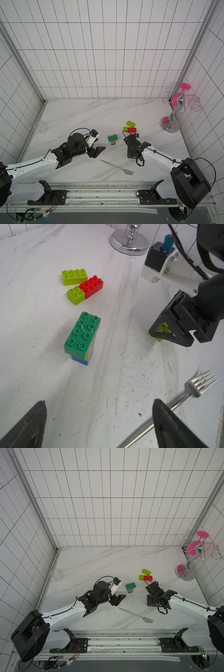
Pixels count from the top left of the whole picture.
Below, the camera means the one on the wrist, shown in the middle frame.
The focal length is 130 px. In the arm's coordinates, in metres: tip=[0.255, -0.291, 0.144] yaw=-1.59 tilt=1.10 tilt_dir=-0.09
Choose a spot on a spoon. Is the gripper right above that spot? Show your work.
Spoon: at (194, 388)
Where the gripper would land: (85, 419)
Offset right in the image ≈ 0.192 m
Offset up in the image ≈ 0.045 m
Image right, in the arm's axes = (cos(yaw), sin(yaw)) = (cos(-1.59), sin(-1.59)) = (-0.019, -1.000)
Image up, in the arm's axes = (-sin(yaw), cos(yaw)) = (1.000, -0.019)
Move = offset right × image right + offset up × image up = 0.192 × (-0.019, -1.000) + 0.045 × (1.000, -0.019) = (0.041, -0.193) m
New position = tip + move = (0.255, -0.291) + (0.041, -0.193) = (0.296, -0.484) m
Distance to move = √(0.041² + (-0.193)²) = 0.197 m
Lined up (within 0.02 m)? 0.197 ≥ 0.02, so no
